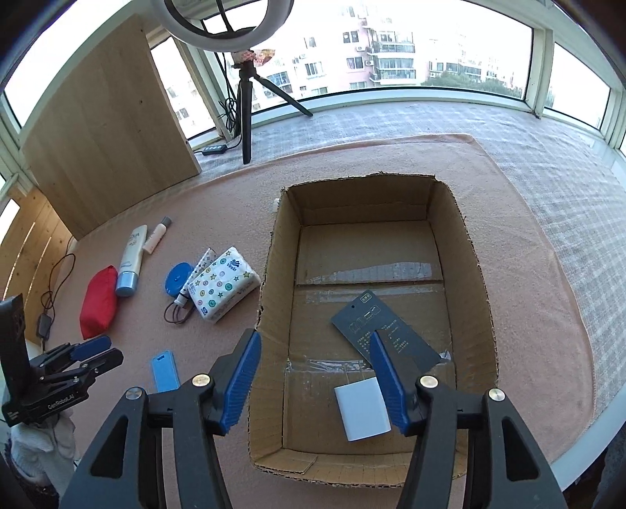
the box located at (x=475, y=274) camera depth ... 6 inches
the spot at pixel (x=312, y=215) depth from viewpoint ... 11 inches
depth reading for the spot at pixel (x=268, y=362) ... 7 inches
